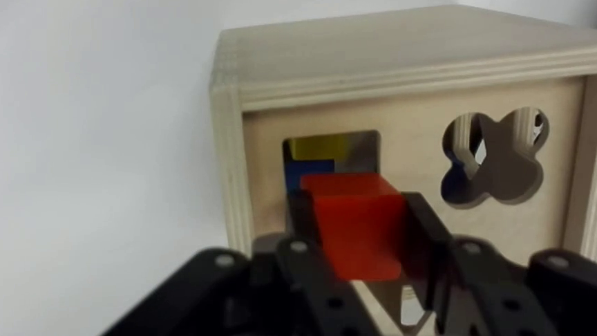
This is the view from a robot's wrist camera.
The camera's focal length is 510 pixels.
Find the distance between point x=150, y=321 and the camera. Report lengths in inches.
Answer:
Approx. 3.8 inches
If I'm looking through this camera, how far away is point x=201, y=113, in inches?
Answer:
Approx. 11.9 inches
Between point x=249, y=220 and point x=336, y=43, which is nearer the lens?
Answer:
Point x=249, y=220
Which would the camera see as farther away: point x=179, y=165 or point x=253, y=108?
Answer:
Point x=179, y=165
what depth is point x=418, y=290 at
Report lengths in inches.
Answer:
Approx. 5.8 inches
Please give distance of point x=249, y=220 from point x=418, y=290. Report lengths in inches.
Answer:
Approx. 2.4 inches
